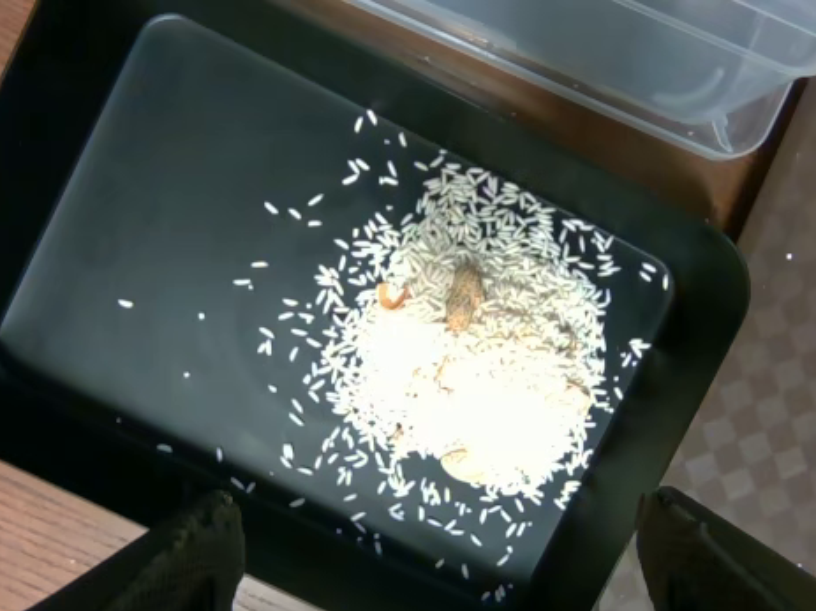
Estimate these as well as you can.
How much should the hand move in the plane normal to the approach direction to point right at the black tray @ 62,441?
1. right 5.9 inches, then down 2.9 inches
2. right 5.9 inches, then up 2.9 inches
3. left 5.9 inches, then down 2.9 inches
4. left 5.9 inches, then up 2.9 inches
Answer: 3
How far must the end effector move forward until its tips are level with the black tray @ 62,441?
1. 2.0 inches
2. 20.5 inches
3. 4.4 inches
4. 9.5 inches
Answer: 3
